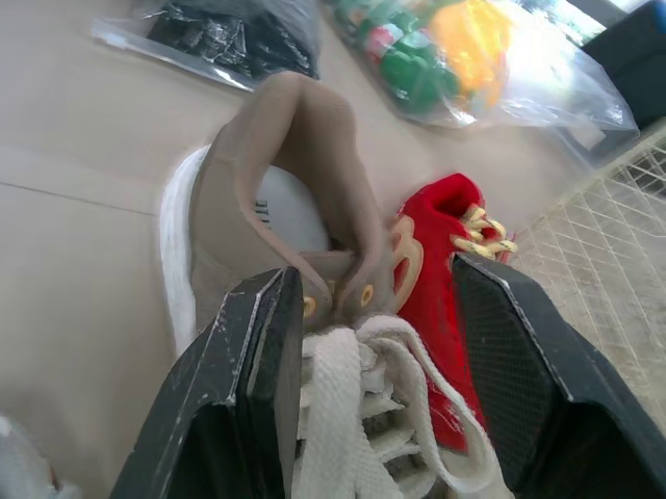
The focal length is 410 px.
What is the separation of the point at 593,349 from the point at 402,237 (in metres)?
0.20

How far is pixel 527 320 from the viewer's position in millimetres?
66

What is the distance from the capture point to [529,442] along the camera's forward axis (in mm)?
64

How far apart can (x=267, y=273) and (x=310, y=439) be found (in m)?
0.05

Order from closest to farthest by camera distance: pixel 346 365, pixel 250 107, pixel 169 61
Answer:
pixel 346 365, pixel 250 107, pixel 169 61

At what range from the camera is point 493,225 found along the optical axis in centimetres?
24.5

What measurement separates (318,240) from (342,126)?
51 millimetres

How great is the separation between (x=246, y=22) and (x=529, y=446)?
0.985ft

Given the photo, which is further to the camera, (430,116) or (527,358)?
(430,116)

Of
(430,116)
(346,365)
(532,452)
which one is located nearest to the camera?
(532,452)

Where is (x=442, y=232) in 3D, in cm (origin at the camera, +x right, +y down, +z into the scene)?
(6.5, -1.0, 24.9)

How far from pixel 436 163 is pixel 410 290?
14.1cm

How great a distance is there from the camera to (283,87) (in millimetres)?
150

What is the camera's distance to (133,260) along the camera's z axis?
0.599 ft

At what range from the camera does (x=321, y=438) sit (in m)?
0.10

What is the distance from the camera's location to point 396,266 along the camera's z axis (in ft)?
0.84

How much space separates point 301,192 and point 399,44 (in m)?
0.26

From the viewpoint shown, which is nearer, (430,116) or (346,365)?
(346,365)

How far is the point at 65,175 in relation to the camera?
19.0 centimetres

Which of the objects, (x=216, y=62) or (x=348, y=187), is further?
(x=216, y=62)

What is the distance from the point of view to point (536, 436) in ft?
0.20

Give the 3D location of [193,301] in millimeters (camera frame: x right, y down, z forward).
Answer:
(-51, 19, 147)

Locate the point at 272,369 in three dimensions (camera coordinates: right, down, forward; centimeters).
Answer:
(-1.0, 1.8, 6.2)
